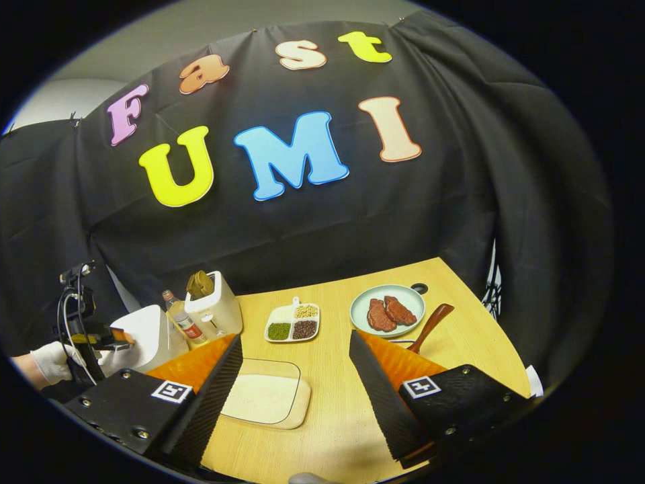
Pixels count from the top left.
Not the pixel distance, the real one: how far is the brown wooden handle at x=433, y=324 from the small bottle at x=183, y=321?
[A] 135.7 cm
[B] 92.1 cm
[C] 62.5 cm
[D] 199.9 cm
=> [C]
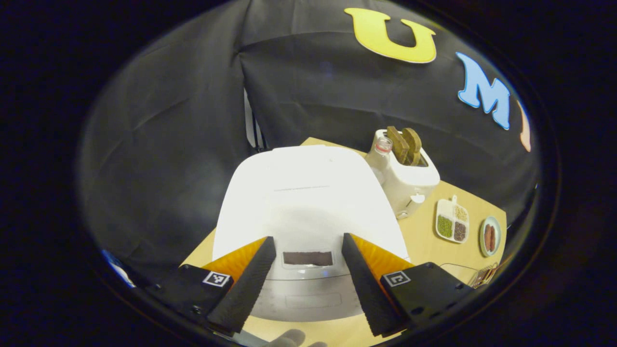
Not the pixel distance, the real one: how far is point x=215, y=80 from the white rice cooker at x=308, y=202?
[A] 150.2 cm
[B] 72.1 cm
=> [B]
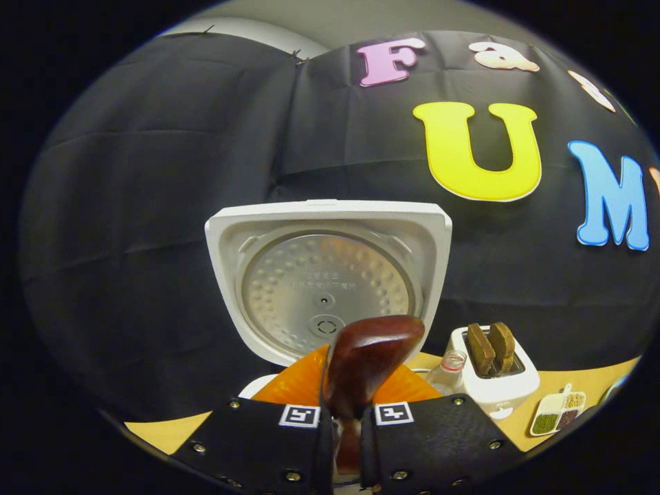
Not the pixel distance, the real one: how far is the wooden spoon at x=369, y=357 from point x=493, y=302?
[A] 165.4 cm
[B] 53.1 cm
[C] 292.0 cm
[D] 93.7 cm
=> [B]
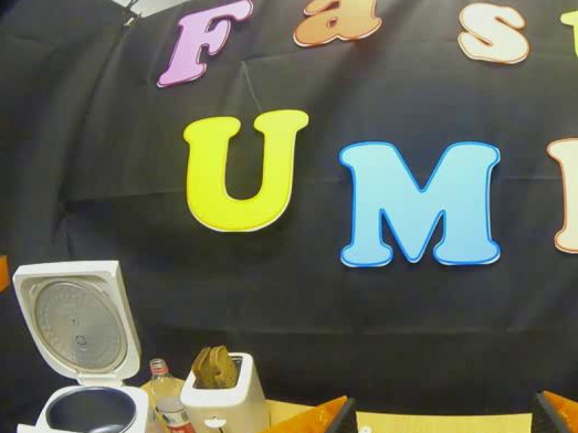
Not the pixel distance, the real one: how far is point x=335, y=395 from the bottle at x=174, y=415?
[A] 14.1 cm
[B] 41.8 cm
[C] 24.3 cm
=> [B]
